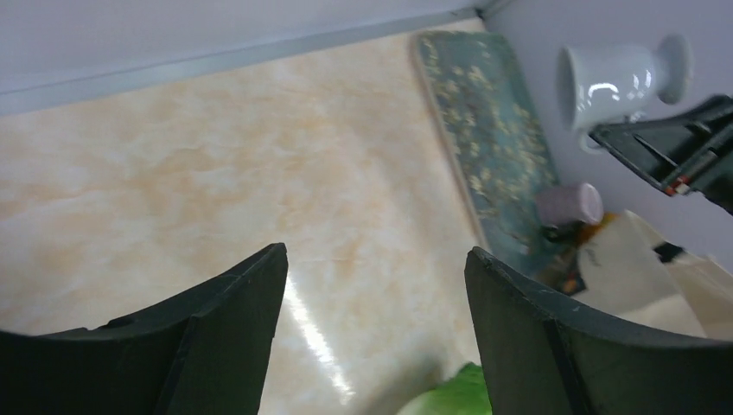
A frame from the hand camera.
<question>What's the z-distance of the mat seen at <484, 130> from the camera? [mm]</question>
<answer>about 667 mm</answer>
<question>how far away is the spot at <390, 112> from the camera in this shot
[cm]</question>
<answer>about 54.1 cm</answer>
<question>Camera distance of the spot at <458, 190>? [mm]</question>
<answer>about 597 mm</answer>
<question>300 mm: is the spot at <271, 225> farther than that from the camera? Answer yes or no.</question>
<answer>yes</answer>
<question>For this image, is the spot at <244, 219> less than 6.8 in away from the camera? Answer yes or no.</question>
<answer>no</answer>
